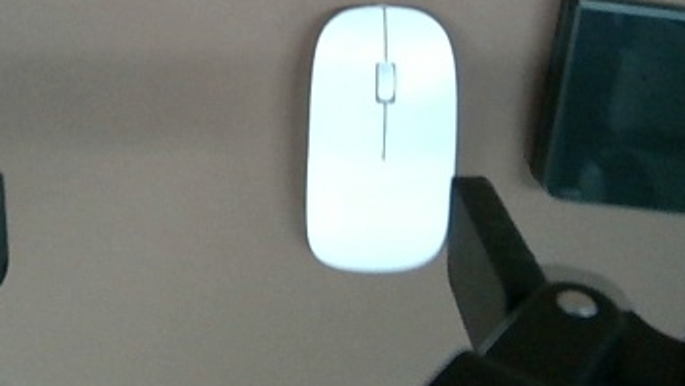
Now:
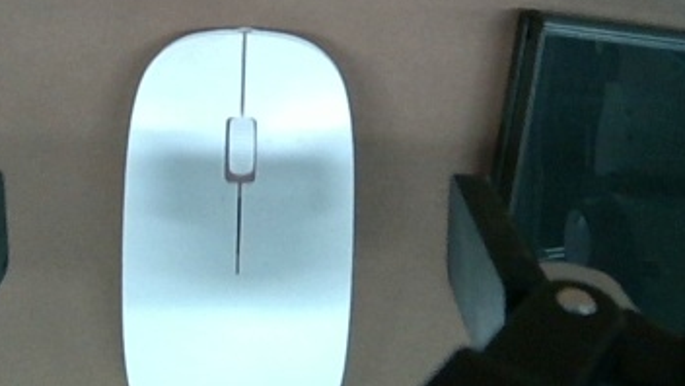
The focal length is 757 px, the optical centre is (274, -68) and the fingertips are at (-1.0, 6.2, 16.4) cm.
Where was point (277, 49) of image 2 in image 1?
[406, 18]
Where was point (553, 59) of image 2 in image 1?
[585, 27]
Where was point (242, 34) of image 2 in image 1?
[382, 8]
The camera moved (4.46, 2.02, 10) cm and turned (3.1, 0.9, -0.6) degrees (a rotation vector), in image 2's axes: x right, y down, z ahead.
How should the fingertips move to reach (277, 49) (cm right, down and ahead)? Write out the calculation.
In image 1: (406, 18)
Lens distortion: small
Without the rotation = (406, 18) rotated by (-3.1, -0.9, 0.6) degrees = (394, 61)
Shift in x = 394 - 277 = 117 px
Pixels from centre = 394 - 274 = 120 px
Depth = (focal length * move right - pixels from centre * move ahead) / shift = (757 * 4.46 - 120 * 10) / 117 = (3376.22 - 1200) / 117 = 2176.22 / 117 = 18.6 cm
Right of the camera = (x - centre x) * depth / focal length = (277 - 274) * 18.6 / 757 = 0.1 cm
Down from the camera = (y - centre y) * depth / focal length = (49 - (-68)) * 18.6 / 757 = 2.9 cm
Offset = (right, down, depth) - fingertips = (0.1, 2.9, 18.6) - (-1.0, 6.2, 16.4) = (1.1, -3.3, 2.2) cm
Is that point where the fingertips would close? no
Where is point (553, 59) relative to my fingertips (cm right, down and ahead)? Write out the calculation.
In image 1: (585, 27)
Lens distortion: small, but the parallax is too slight for a reliable depth
Depth: about 18.5 cm
Right of the camera = (x - centre x) * depth / focal length = (553 - 274) * 18.5 / 757 = 6.8 cm
Down from the camera = (y - centre y) * depth / focal length = (59 - (-68)) * 18.5 / 757 = 3.1 cm
Offset = (right, down, depth) - fingertips = (6.8, 3.1, 18.5) - (-1.0, 6.2, 16.4) = (7.8, -3.1, 2.1) cm
Is that point where the fingertips would close? no
